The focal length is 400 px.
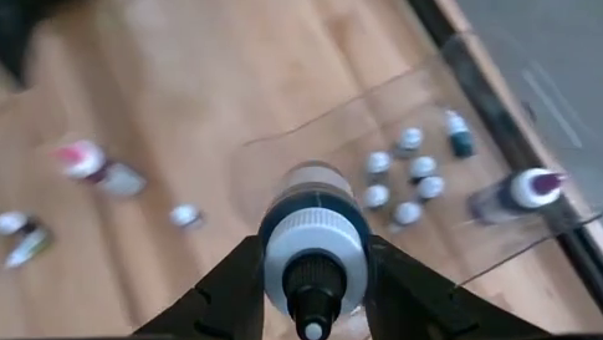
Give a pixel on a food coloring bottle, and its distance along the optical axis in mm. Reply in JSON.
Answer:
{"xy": [310, 247], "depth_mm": 96}

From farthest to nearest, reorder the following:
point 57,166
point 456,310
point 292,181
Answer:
point 57,166
point 292,181
point 456,310

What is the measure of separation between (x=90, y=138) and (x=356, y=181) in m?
0.301

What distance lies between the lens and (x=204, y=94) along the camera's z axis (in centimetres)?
45.0

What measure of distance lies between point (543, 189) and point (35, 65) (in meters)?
0.549

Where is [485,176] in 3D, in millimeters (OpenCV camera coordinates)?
(180, 6, 408)

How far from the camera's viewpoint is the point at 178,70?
460 millimetres

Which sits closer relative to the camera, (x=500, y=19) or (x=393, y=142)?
(x=393, y=142)

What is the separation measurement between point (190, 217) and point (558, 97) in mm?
388

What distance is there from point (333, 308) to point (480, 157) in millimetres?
372

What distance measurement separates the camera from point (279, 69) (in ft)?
1.486

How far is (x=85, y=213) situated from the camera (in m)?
0.418

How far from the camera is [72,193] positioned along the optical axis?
425 millimetres

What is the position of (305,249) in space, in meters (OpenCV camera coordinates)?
(0.001, 0.019, 0.096)

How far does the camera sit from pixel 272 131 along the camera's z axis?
0.433 m

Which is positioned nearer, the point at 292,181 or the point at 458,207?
the point at 292,181

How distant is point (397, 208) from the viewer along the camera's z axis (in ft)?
1.314

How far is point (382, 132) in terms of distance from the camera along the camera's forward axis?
0.426 meters
